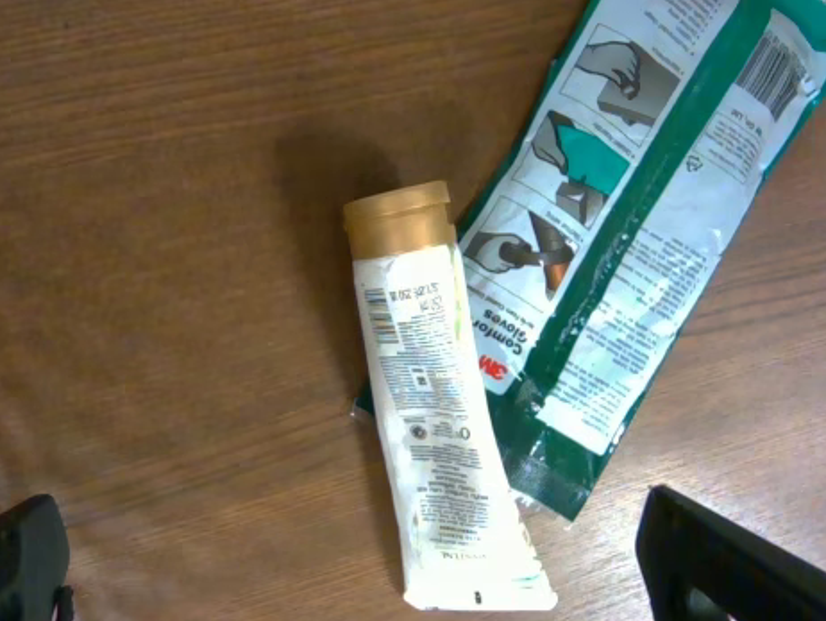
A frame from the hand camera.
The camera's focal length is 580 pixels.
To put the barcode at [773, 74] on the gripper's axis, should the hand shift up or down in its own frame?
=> up
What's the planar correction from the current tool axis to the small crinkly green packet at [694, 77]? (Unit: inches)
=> 6.7 in to the right, 2.1 in up
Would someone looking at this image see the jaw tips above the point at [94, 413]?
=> no
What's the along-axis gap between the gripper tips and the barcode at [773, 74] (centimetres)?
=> approximately 25.0 cm
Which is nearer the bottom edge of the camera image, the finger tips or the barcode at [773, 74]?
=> the finger tips
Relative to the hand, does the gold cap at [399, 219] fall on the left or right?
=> right
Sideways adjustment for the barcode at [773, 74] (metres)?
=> 0.214 m to the right
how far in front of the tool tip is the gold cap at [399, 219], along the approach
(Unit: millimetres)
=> approximately 163 mm
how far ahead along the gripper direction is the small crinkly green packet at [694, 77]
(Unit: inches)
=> approximately 9.5 in
